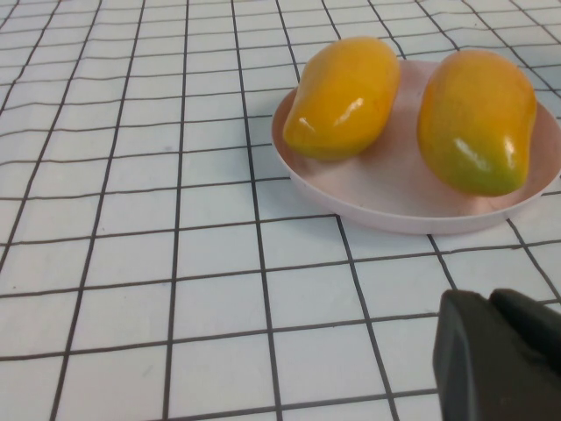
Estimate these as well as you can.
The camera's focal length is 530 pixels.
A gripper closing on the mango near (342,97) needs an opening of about 6.0 cm.
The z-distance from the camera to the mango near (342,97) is 31.7 cm.
